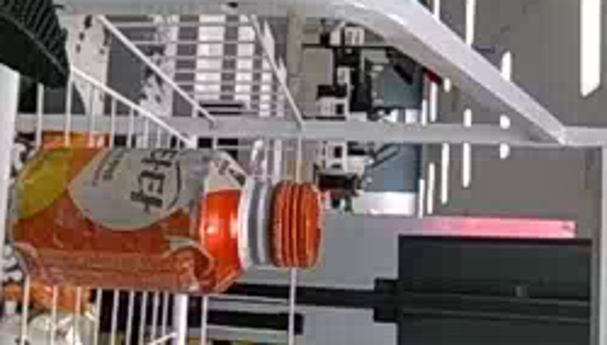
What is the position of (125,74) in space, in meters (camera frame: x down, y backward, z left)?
(-0.421, -2.268, 0.770)

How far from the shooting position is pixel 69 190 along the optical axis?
0.210 m

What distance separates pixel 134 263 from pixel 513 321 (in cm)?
128.8

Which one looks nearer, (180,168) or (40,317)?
(180,168)

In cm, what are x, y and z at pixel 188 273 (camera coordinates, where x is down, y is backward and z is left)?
(4.1, -21.1, 4.7)

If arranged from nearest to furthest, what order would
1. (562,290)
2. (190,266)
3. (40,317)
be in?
(190,266) → (40,317) → (562,290)

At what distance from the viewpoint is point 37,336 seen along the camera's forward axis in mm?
429

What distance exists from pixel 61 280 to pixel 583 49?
4.531 m

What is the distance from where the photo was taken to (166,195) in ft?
0.677

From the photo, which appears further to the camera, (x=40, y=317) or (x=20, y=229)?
(x=40, y=317)

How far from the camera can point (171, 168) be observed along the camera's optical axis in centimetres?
21.3

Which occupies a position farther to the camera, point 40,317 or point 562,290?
point 562,290

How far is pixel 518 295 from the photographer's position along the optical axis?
1.298 metres

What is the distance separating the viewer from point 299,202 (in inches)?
8.55

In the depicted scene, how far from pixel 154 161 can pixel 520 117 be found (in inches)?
9.99

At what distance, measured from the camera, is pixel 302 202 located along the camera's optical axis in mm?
217

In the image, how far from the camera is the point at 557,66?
4707 millimetres

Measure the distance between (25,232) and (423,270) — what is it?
1.247 m

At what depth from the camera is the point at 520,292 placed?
4.257 ft

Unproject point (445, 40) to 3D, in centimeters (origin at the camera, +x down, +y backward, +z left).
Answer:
(-6.2, -25.8, -6.7)

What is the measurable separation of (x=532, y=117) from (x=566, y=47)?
15.585 feet

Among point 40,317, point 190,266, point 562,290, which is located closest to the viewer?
point 190,266

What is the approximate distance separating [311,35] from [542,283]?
20.432 ft
